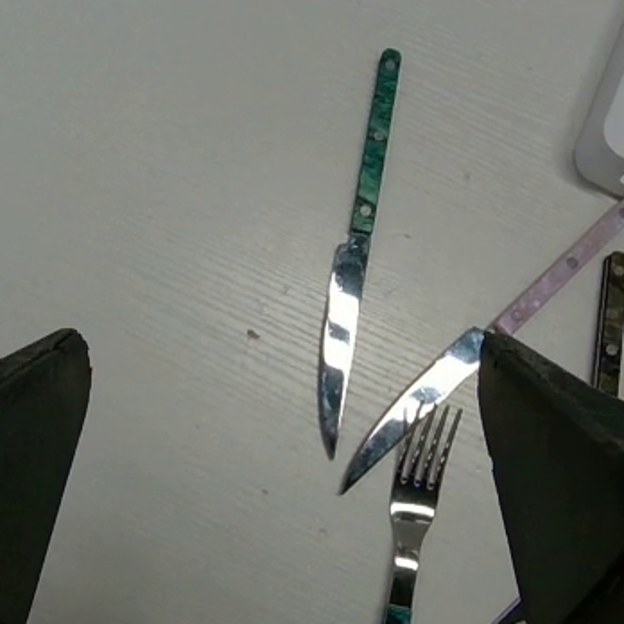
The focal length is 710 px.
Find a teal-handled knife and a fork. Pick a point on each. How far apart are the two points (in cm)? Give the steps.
Teal-handled knife: at (348, 269), depth ≈ 38.2 cm
Fork: at (420, 463), depth ≈ 35.8 cm
Gap across the image ≈ 10.5 cm
Depth gap = 38.2 - 35.8 = 2.4 cm
Straight-line distance = √(gap across the image² + depth gap²) = √(10.5² + 2.4²) = 10.8 cm
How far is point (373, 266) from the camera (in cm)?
38.6
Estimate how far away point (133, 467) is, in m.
0.347
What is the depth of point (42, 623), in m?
0.326
